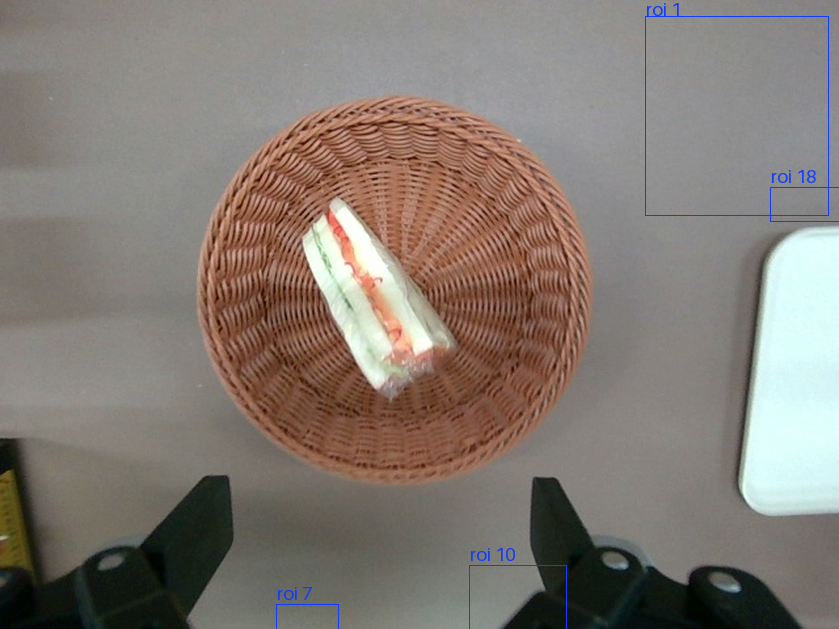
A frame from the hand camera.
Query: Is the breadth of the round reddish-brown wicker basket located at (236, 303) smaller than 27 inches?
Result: yes
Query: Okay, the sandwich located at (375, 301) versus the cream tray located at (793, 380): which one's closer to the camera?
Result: sandwich
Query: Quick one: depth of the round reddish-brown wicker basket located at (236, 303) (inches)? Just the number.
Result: 15.6
